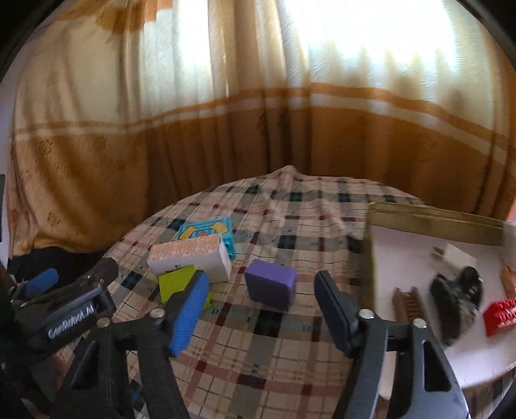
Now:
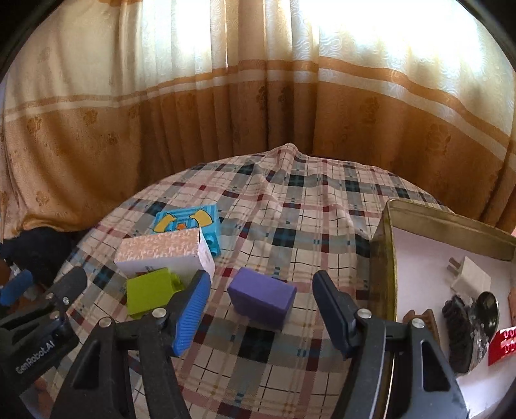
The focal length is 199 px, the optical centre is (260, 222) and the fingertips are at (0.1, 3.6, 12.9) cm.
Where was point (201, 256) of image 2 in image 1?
[222, 254]
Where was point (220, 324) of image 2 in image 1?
[237, 309]
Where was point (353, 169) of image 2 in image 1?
[345, 183]
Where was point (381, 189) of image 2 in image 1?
[370, 198]
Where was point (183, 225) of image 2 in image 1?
[204, 233]
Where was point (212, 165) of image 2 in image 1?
[222, 188]
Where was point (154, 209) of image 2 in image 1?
[175, 225]
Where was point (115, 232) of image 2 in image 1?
[140, 244]
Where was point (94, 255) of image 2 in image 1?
[121, 263]
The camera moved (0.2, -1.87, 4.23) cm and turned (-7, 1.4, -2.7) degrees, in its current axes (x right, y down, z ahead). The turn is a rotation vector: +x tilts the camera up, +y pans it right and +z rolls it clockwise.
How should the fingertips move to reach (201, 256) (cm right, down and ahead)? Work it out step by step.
In image 1: (222, 254)
Lens distortion: small
Without the rotation = (222, 254) rotated by (7, -1.4, 2.7) degrees = (217, 228)
Shift in y = 228 - 256 = -28 px
Pixels from centre = 228 - 222 = 6 px
Depth = (focal length * move down - pixels from centre * move ahead) / shift = (199 * (-1.87) - 6 * 4.23) / (-28) = (-372.13 - 25.38) / (-28) = -397.51 / (-28) = 14.2 cm
Right of the camera: about -4.4 cm
Down from the camera: about 2.5 cm
Offset = (right, down, depth) - fingertips = (-4.4, 2.5, 14.2) - (0.1, 3.6, 12.9) = (-4.5, -1.1, 1.3) cm
If I closed now, would that point be between the fingertips? no
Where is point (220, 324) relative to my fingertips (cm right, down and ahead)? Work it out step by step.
In image 1: (237, 309)
Lens distortion: too large to triangulate
Estimated depth: about 13.1 cm
Right of the camera: about -3.0 cm
Down from the camera: about 7.6 cm
Offset = (right, down, depth) - fingertips = (-3.0, 7.6, 13.1) - (0.1, 3.6, 12.9) = (-3.1, 4.0, 0.2) cm
If I closed now, would that point be between the fingertips? no
